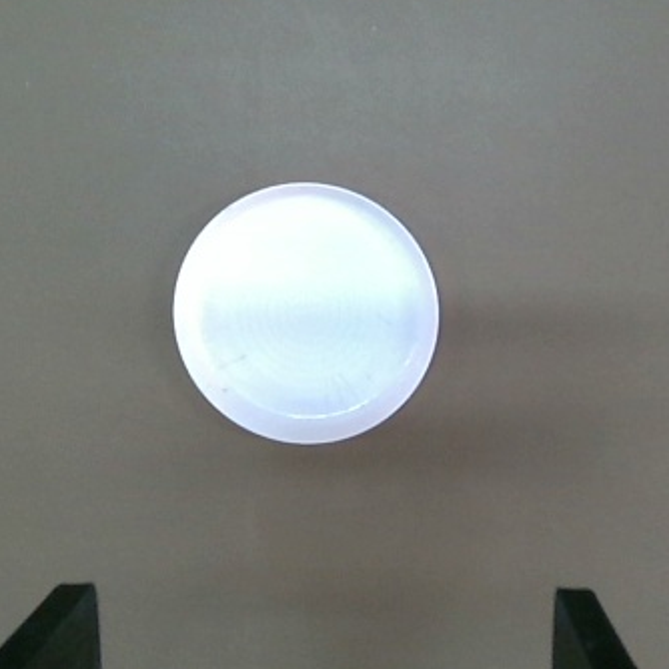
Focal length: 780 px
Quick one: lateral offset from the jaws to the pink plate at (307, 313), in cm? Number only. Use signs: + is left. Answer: 4.0
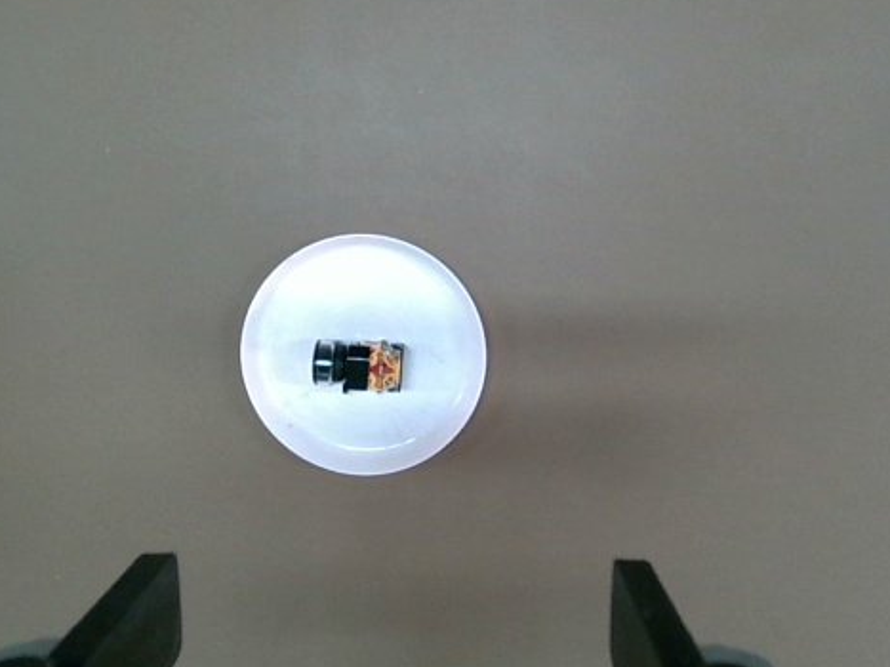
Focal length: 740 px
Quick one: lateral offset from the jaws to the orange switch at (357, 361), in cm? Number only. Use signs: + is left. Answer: 5.4
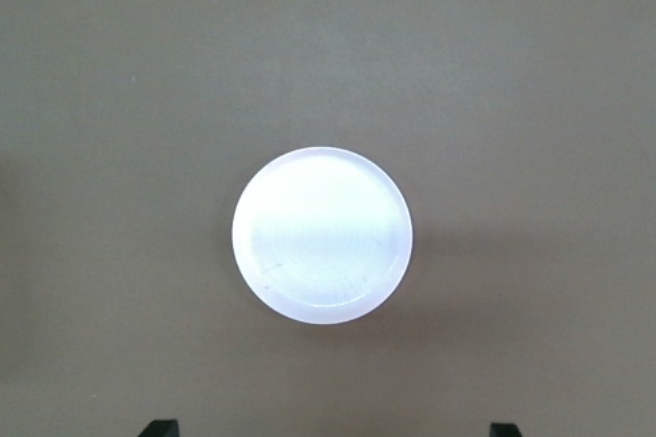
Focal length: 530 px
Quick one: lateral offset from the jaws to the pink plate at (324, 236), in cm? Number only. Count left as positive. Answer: 3.8
